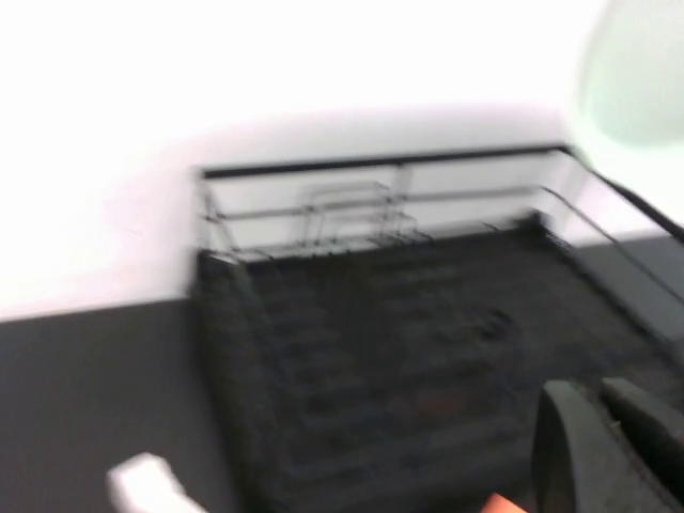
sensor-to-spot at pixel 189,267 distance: 65.1 cm.
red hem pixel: Can't see any red hem.
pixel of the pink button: Not in view.
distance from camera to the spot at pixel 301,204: 66.1 cm.
